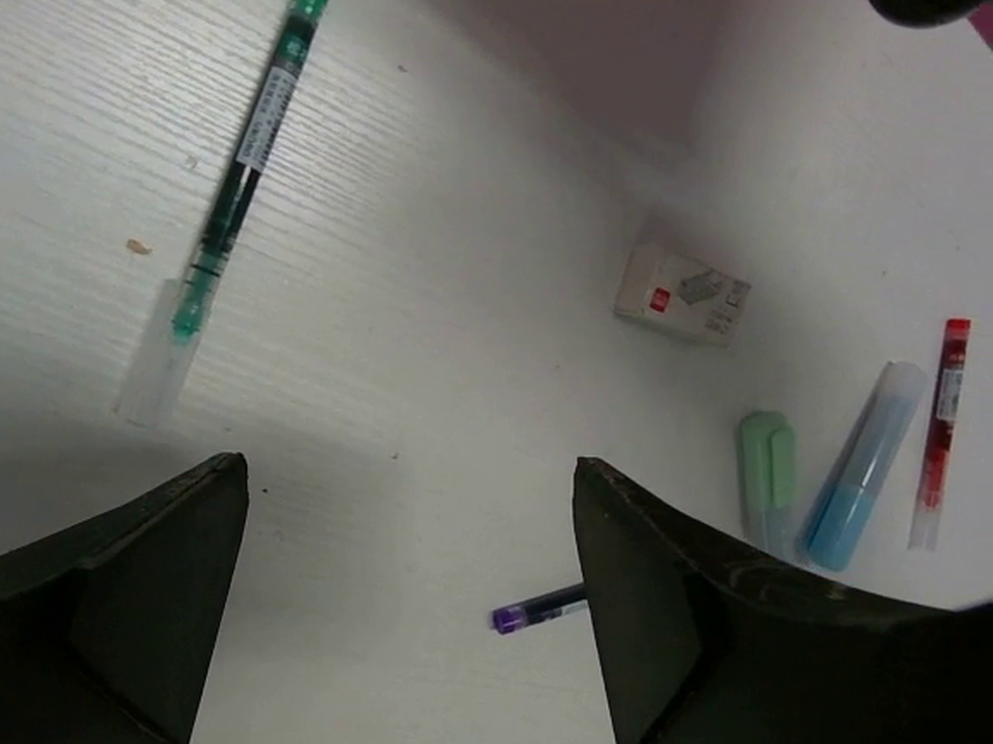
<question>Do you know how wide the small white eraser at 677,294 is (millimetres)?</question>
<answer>~30 millimeters.</answer>
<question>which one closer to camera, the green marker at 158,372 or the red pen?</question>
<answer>The green marker.</answer>
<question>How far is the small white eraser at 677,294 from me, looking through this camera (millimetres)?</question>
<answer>~269 millimeters.</answer>
